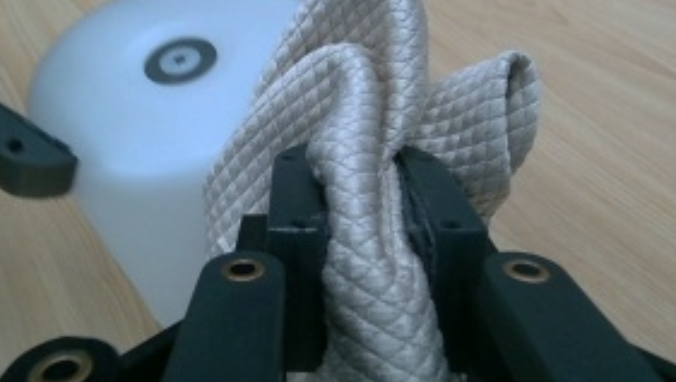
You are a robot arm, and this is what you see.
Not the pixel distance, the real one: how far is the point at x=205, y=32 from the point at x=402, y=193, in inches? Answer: It comes to 3.2 in.
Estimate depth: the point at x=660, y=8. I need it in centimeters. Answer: Its depth is about 32.6 cm.
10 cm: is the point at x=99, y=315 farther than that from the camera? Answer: yes
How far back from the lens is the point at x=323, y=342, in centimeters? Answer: Estimated at 8.1 cm.
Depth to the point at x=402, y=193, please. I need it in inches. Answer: Around 3.6 in.
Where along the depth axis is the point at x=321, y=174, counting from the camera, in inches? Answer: Around 3.5 in.
